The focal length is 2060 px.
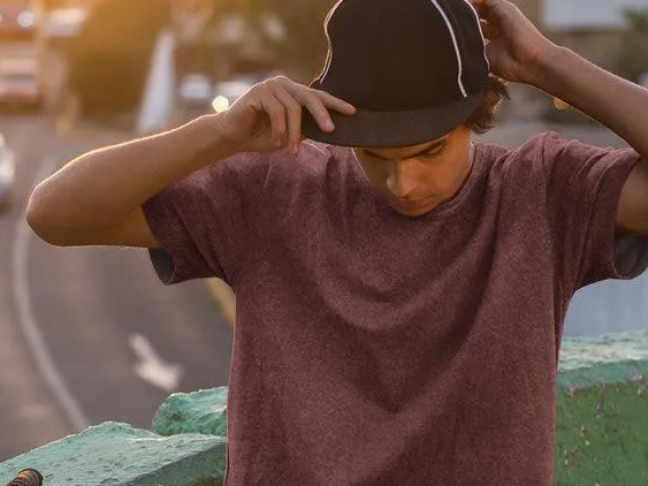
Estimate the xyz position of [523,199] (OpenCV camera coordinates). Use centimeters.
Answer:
(31, -7, 325)

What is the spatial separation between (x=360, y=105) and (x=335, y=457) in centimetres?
54

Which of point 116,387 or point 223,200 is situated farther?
point 116,387

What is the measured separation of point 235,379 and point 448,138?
516mm

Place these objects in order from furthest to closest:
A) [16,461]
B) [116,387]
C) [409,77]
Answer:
[116,387]
[16,461]
[409,77]

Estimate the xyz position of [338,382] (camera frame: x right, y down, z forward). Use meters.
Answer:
(0.02, 0.22, 3.20)

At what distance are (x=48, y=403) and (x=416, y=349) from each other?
2724 cm

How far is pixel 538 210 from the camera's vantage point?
3.25 metres

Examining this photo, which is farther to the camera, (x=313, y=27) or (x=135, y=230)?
(x=313, y=27)

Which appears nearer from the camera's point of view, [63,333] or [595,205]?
[595,205]

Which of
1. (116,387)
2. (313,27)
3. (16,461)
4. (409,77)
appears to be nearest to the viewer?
(409,77)

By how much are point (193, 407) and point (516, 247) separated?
1305mm

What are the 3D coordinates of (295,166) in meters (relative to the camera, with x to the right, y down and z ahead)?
(-0.05, -0.12, 3.34)

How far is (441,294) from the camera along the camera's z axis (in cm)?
320

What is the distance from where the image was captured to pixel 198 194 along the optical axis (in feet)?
10.9

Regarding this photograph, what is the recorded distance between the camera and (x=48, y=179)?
3.52 meters

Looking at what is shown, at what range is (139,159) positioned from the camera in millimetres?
3244

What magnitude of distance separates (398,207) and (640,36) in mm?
46687

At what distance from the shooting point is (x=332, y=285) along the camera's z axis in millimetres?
3231

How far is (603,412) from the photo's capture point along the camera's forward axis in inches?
177

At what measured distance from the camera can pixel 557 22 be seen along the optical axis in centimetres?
6478

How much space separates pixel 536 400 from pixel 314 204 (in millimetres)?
468

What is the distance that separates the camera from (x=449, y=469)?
316 centimetres
